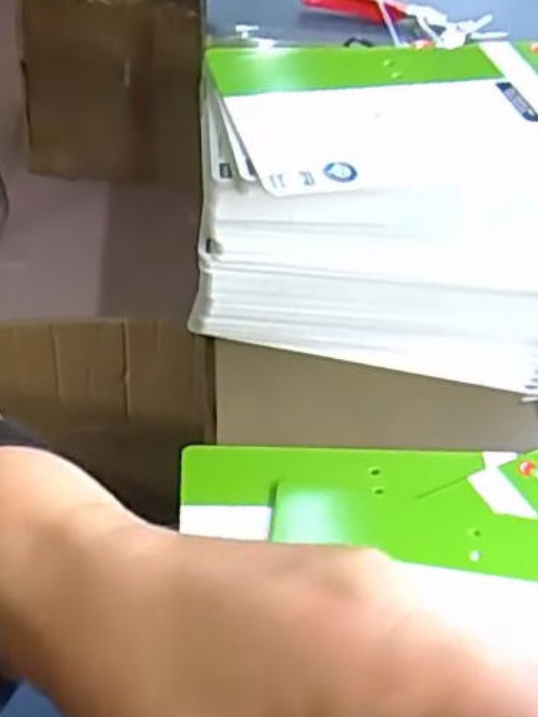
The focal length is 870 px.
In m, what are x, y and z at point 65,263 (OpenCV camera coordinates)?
(-0.399, -0.186, 1.711)

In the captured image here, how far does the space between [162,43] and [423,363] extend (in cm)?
123.0

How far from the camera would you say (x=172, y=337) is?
0.84 m

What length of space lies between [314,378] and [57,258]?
1363mm

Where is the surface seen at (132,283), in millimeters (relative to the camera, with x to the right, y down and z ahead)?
(-268, -148, 1716)

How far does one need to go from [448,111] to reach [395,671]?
283mm

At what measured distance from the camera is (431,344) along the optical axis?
0.42 m

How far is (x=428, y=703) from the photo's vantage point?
6.39 inches

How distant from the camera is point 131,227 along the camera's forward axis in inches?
66.42

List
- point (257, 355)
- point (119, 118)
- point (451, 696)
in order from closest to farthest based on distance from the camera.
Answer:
point (451, 696) → point (257, 355) → point (119, 118)

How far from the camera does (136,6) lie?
1471 mm

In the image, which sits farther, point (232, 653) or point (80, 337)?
point (80, 337)

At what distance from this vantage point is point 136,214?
1.68m

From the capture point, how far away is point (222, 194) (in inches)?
13.90

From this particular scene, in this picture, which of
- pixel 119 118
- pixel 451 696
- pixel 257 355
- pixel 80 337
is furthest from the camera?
pixel 119 118

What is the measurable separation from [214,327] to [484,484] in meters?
0.15

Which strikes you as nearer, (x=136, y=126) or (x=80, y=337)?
(x=80, y=337)

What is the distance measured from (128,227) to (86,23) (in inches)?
14.46

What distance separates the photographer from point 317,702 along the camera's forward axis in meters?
0.16

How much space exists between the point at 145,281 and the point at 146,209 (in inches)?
5.50

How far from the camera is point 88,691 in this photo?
0.574 ft

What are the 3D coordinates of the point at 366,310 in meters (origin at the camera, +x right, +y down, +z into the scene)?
(0.046, -0.022, 0.408)

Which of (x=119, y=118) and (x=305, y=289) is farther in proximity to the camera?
(x=119, y=118)
